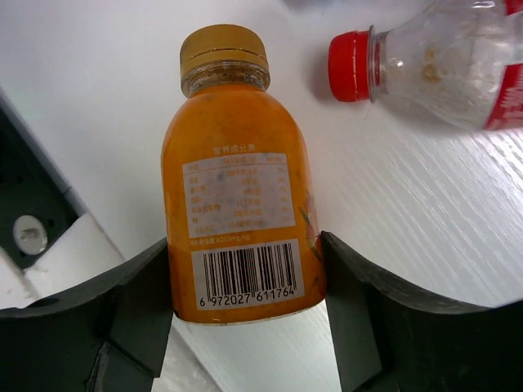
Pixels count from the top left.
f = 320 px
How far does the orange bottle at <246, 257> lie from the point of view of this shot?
3.9 in
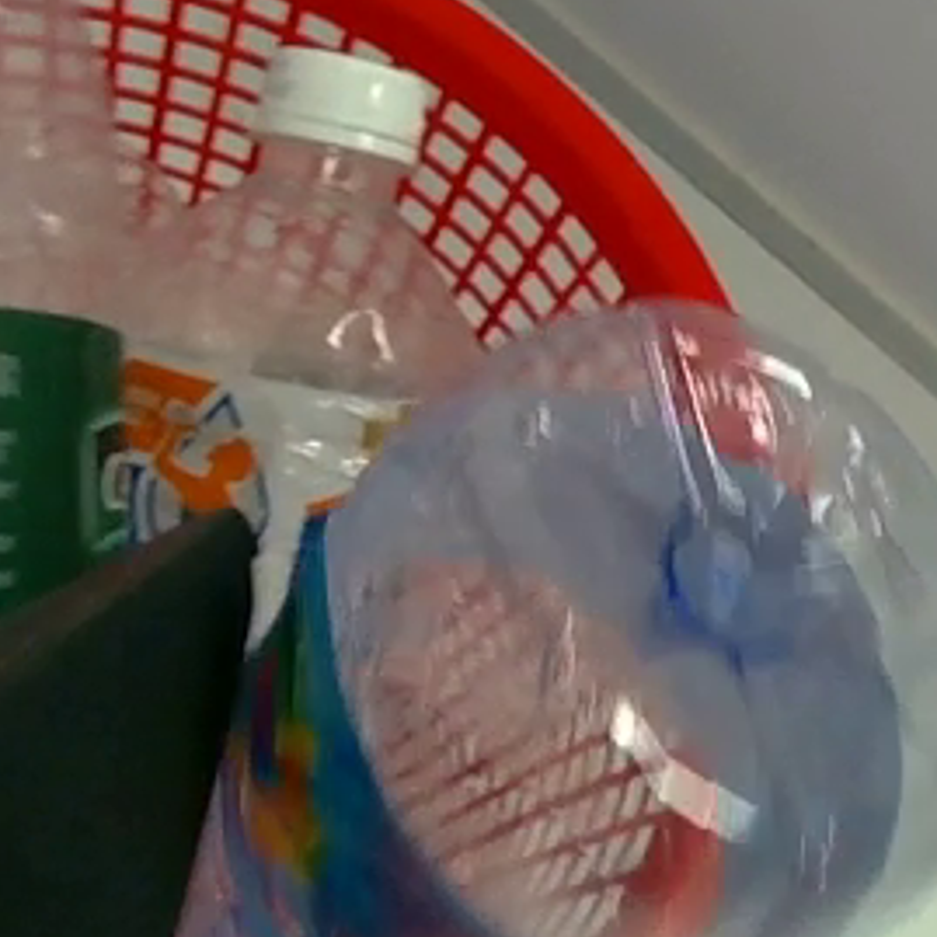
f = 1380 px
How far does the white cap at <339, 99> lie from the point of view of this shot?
9.8 in
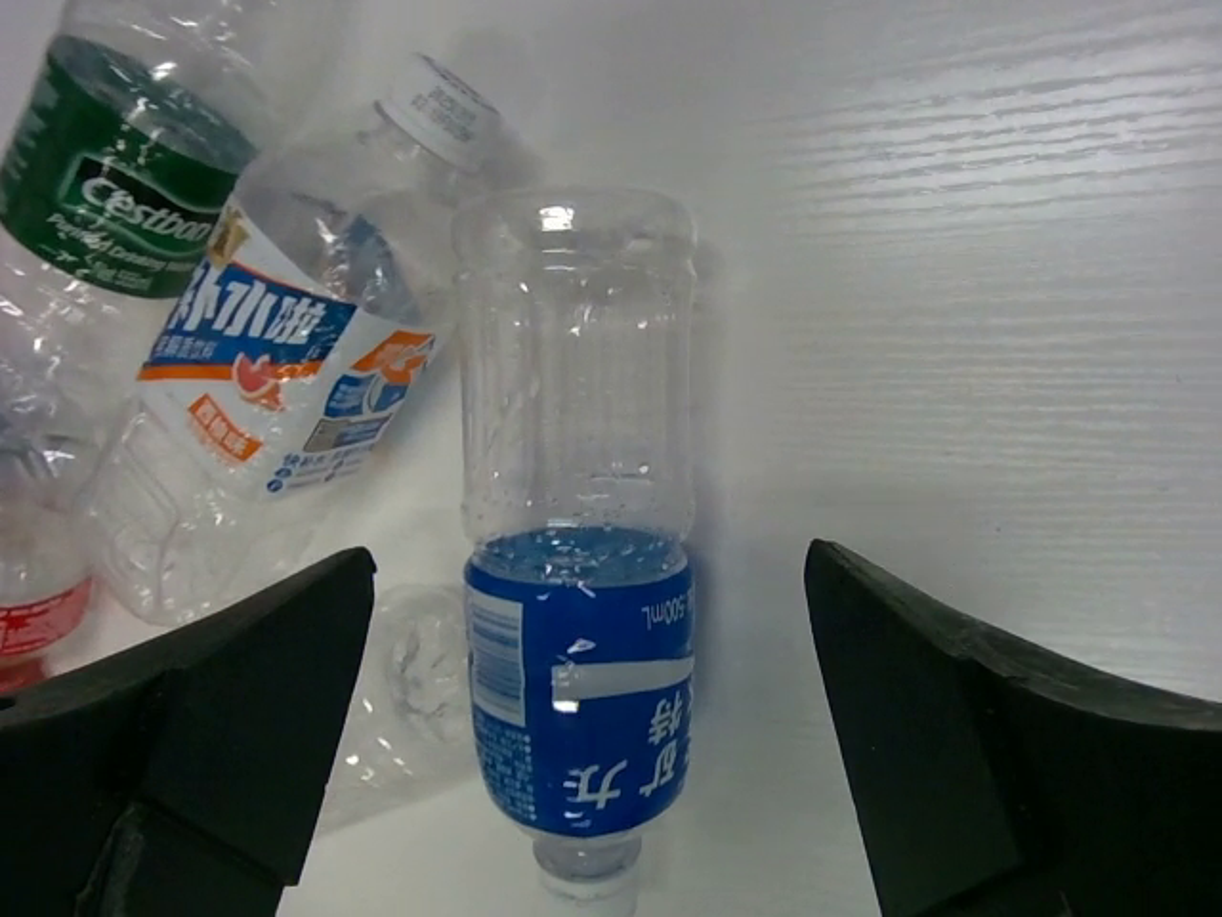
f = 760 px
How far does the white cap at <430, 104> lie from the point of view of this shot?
7.6 in
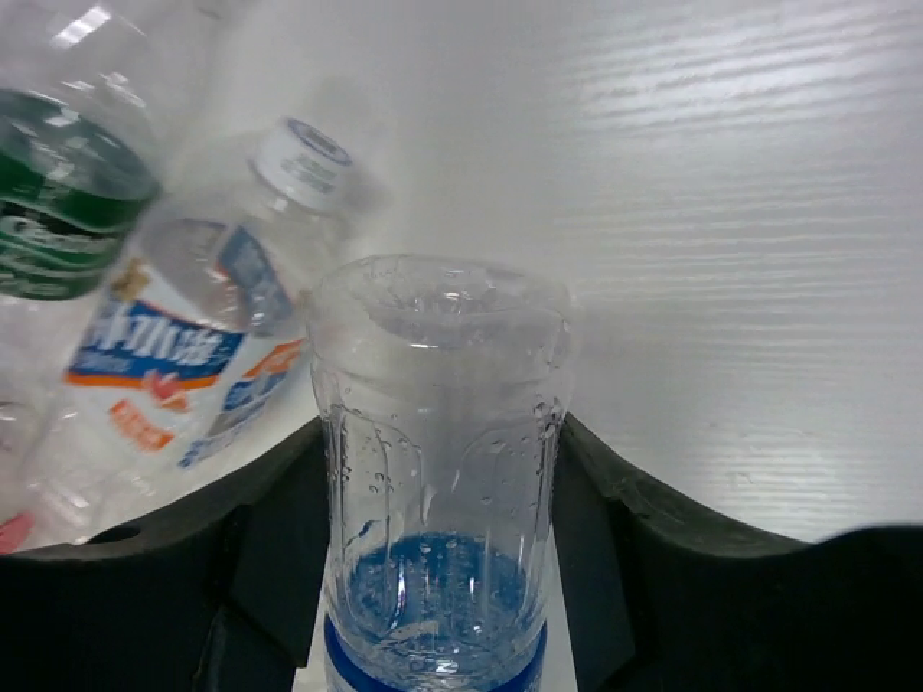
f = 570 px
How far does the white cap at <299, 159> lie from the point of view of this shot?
6.9 in
